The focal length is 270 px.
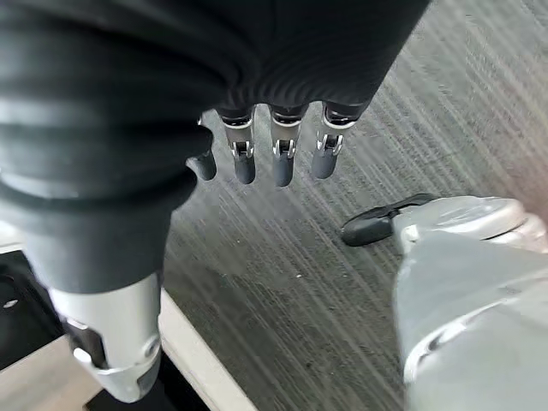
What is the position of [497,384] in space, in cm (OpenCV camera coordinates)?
(12.1, 8.5, 13.7)

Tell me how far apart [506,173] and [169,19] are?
28.73 inches

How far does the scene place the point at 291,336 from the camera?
70.0 cm

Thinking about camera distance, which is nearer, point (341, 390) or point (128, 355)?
point (128, 355)

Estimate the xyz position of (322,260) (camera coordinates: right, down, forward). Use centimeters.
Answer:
(14.7, 10.0, 64.8)

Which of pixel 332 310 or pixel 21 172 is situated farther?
pixel 332 310

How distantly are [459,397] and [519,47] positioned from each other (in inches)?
27.02

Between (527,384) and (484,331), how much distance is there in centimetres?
4.3

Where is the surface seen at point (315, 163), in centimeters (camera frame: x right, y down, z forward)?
(3.6, -3.6, 17.7)

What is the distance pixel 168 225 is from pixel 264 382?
808mm

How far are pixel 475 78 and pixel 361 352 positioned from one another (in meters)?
0.644

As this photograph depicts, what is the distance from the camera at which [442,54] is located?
0.538 metres

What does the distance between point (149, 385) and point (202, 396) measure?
0.569 m

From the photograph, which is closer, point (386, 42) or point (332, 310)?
point (386, 42)

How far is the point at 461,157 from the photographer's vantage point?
0.563 m

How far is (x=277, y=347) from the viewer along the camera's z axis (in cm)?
71.5

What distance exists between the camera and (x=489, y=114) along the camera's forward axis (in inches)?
21.29

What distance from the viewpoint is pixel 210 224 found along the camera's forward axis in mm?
697

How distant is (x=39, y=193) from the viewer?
1.85 inches

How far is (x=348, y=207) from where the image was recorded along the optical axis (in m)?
0.622

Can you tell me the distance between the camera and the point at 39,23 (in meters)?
0.038

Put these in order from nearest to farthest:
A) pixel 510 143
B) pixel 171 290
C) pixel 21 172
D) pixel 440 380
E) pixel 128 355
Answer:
pixel 21 172
pixel 128 355
pixel 440 380
pixel 510 143
pixel 171 290

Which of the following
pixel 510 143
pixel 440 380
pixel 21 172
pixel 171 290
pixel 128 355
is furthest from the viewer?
pixel 171 290
